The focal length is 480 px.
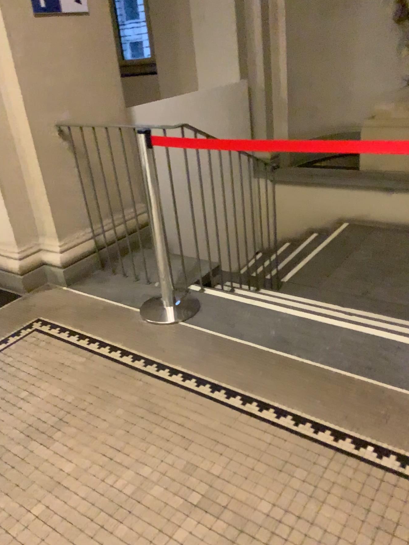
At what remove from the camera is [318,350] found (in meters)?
2.29

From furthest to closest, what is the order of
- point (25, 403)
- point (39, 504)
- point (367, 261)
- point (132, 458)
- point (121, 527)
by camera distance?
point (367, 261) > point (25, 403) > point (132, 458) > point (39, 504) > point (121, 527)

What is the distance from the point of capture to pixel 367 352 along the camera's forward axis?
2227 mm

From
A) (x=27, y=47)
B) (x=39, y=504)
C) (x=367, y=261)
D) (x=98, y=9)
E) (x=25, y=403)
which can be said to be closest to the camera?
(x=39, y=504)

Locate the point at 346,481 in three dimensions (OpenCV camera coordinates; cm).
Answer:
(47, 70, 162)

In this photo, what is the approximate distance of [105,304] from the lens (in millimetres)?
2941

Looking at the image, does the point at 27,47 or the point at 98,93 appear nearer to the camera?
the point at 27,47

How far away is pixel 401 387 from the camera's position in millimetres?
2003

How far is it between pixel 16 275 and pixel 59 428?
148 centimetres

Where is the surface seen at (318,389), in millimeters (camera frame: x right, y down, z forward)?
(485, 496, 2048)

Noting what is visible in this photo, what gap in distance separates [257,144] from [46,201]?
160cm

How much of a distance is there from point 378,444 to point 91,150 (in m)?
2.41

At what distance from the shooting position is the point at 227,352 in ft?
7.75

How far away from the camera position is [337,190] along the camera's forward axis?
16.1ft

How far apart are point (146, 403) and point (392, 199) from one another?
3.53 m

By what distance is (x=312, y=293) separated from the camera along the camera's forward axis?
3704 mm

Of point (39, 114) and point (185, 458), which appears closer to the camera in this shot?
point (185, 458)

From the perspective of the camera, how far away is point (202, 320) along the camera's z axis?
8.64 ft

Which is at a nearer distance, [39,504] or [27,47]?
[39,504]

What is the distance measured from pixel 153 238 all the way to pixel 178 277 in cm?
57

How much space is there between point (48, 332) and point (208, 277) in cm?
109

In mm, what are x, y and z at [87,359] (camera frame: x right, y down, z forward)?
(-586, 436, 2420)

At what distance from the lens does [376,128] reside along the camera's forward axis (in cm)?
485
